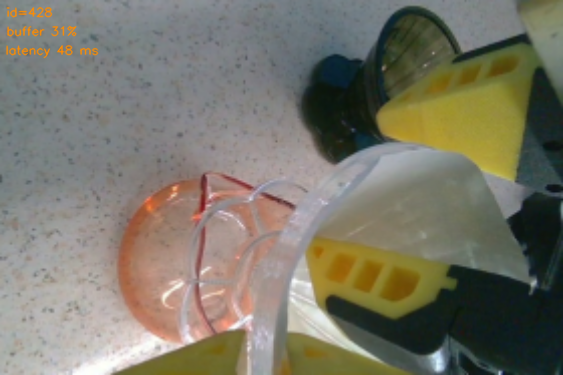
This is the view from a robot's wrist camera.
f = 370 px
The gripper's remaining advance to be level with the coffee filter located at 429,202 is 46 mm.
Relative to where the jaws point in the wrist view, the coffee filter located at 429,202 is 20 mm up.
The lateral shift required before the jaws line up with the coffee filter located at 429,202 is 55 mm right.
